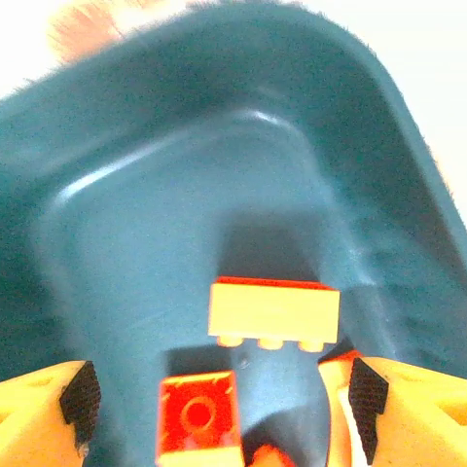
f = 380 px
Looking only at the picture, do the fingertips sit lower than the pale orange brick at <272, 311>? Yes.
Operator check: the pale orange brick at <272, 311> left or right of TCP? Right.
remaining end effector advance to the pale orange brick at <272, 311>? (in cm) Around 4.7 cm.
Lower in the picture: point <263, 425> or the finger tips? Point <263, 425>.
